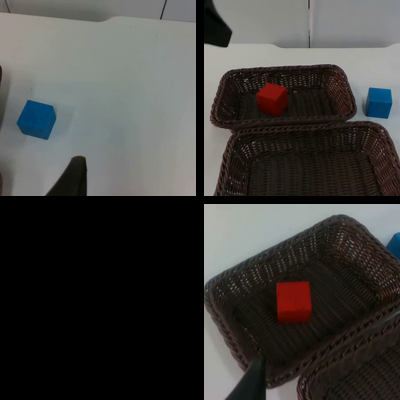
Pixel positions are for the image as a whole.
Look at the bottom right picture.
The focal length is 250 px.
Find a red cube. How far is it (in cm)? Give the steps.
Pixel: (292, 302)
Endpoints: (293, 282), (294, 322)
Apparent size = sqrt((294 - 293)**2 + (322 - 282)**2) = 40 px
Physical size ~ 6.4 cm
Depth = focal length * physical size / apparent size = 250 * 6.4 / 40 = 40.0 cm
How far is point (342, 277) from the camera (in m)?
0.442
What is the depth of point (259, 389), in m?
0.087
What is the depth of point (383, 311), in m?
0.360
